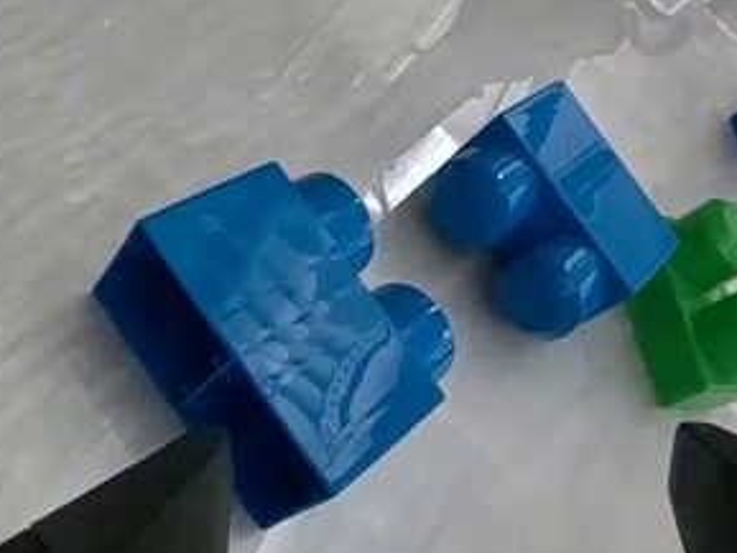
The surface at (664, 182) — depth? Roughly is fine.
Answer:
337 mm.
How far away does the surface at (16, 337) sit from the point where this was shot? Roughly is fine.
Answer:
167 mm.
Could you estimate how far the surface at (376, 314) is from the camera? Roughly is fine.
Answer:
180 mm.
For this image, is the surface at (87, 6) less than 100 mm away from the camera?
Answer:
No.
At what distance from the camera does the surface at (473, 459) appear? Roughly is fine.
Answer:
219 mm.
